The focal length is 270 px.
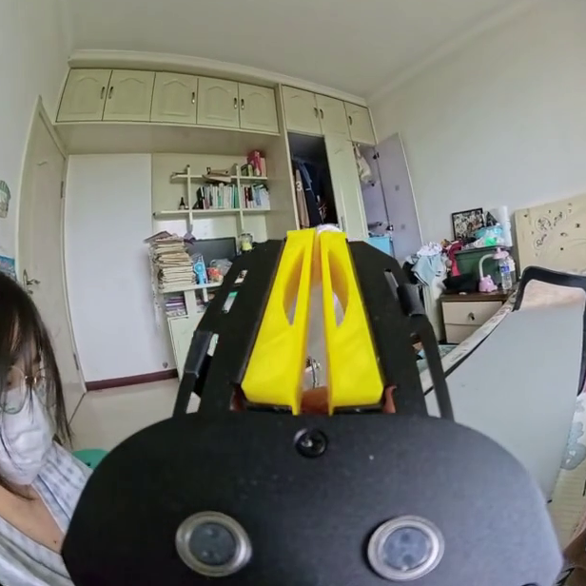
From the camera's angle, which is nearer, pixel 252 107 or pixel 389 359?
pixel 389 359

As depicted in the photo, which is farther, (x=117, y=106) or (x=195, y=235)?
(x=195, y=235)

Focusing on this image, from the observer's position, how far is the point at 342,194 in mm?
2784

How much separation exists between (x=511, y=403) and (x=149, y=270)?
2895 millimetres

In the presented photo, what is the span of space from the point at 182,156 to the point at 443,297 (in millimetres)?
3062

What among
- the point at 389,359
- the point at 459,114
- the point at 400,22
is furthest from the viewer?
the point at 459,114

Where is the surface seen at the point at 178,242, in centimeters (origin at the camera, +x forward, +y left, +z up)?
(212.7, 97.1, 39.6)

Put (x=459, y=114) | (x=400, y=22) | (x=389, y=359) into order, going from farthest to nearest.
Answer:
(x=459, y=114) → (x=400, y=22) → (x=389, y=359)

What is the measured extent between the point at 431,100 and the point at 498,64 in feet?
2.89

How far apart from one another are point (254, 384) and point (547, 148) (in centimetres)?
281.5

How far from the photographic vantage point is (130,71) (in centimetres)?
172.4

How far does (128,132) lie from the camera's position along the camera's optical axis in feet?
6.49

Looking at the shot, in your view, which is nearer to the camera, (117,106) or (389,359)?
(389,359)

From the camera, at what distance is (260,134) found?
244.2cm

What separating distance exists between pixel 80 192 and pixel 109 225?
49.5 centimetres

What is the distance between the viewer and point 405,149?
2699 millimetres

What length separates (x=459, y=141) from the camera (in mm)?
2107

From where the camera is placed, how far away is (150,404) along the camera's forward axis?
210.0 centimetres

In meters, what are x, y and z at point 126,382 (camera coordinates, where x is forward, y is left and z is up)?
(2.460, 1.710, -0.989)

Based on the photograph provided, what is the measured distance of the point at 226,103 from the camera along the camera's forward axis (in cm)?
222.9

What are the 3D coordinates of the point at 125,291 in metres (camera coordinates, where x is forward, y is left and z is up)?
(2.439, 1.685, -0.050)

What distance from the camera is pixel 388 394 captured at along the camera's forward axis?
0.06 metres

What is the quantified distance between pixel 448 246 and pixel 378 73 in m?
2.22
